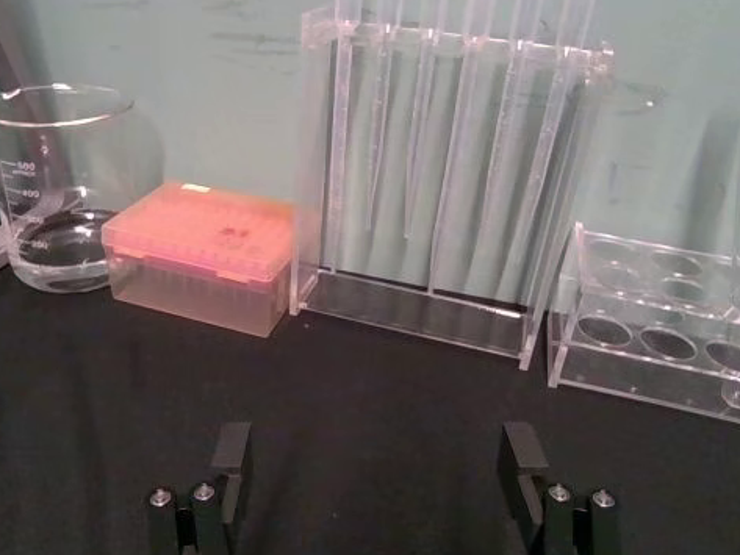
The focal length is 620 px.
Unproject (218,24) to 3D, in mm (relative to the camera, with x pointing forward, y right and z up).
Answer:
(385, -98, 163)

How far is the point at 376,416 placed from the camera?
33.0 cm

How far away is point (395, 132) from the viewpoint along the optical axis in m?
0.389

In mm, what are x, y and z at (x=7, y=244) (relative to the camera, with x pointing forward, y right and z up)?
(389, -236, 21)

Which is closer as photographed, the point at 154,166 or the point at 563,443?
the point at 563,443

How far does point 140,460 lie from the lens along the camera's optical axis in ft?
0.952

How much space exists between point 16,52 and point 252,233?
20.1cm

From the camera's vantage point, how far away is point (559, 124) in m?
0.357

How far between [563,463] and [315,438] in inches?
4.92

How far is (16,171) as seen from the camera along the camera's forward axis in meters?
0.350

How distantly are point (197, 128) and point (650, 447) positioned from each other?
0.344 m

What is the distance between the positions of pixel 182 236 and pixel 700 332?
12.52 inches

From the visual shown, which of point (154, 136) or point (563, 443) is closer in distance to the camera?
point (563, 443)

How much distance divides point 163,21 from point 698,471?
409 mm

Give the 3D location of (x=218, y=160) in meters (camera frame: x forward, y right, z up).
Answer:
(0.434, -0.109, 0.084)

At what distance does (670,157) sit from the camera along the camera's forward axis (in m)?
0.363

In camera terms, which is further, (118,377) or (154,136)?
(154,136)

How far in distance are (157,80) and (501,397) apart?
30.7 cm

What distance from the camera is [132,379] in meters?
0.336

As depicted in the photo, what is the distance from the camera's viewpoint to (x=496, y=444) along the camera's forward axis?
322mm

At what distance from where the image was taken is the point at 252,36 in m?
0.384
